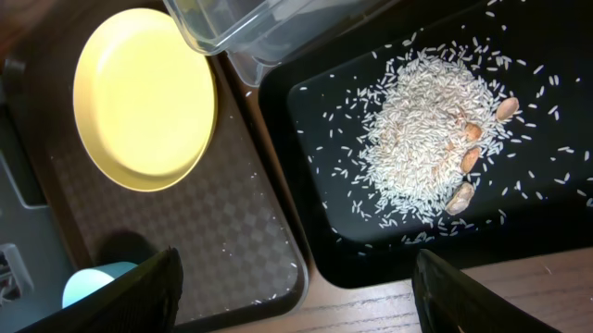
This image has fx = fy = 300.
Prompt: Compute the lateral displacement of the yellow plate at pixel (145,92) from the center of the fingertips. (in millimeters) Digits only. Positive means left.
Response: 163

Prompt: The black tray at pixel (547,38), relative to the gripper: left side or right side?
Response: right

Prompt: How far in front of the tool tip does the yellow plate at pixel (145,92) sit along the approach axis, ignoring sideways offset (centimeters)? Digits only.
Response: 25

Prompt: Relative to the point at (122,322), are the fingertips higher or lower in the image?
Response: higher

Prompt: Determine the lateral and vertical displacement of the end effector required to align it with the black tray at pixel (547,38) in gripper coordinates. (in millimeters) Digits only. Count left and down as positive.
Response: (-176, -65)

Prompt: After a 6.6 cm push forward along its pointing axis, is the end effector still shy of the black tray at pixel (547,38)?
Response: yes

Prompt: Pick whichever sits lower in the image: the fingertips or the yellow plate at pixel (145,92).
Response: the fingertips

